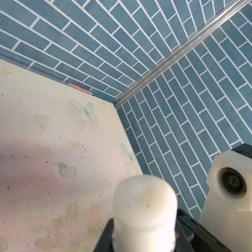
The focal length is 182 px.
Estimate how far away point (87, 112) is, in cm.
63.5
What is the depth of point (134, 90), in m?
0.85
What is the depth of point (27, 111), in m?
0.43
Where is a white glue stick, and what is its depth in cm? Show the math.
Location: (145, 213)
Edges: (113, 220), (175, 222)
Apparent size = sqrt((175 - 113)^2 + (222 - 220)^2) = 62 px
Real size ≈ 2.2 cm
Distance from the camera = focal length * real size / apparent size = 182 * 2.2 / 62 = 6.5 cm
